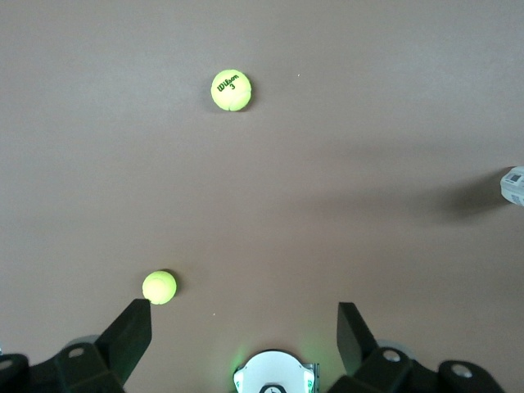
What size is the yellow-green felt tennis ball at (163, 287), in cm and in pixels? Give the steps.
Actual size ≈ 6.6 cm
Edge pixels: (142, 287), (176, 287)
Size in pixels = 176 - 142 = 34 px
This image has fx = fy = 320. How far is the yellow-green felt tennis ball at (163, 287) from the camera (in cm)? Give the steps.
Distance from the camera = focal length · actual size / size in pixels = 320 · 6.6 / 34 = 62.1 cm
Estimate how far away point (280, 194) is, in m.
0.63
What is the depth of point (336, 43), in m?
0.56
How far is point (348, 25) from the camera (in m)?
0.55
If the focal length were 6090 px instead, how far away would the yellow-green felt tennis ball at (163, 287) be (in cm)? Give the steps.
Distance from the camera = focal length · actual size / size in pixels = 6090 · 6.6 / 34 = 1182.2 cm
